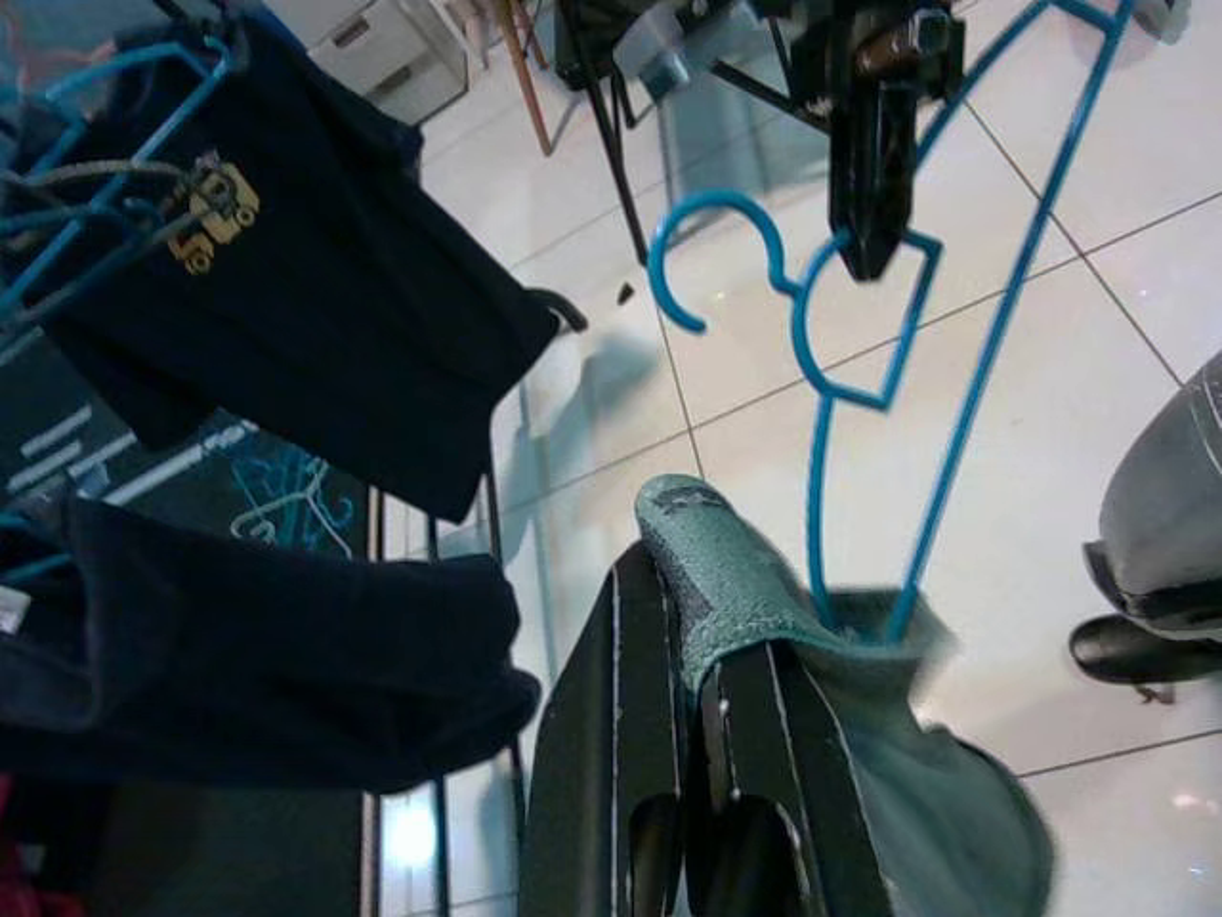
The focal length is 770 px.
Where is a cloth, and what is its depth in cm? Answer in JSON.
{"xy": [358, 352], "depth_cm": 87.2}
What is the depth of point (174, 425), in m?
0.771
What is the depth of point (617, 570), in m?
0.093
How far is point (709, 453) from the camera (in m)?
1.161
